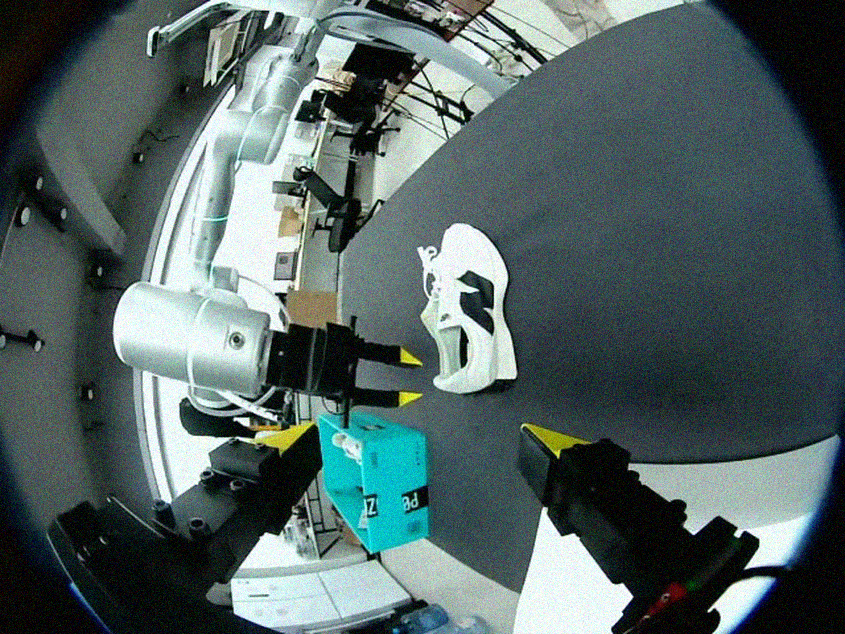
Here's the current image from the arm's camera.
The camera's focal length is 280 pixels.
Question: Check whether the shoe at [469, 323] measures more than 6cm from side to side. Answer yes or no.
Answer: yes

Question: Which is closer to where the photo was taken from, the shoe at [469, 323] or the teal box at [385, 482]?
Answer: the shoe

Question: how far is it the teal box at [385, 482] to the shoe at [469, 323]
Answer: ~38.5cm

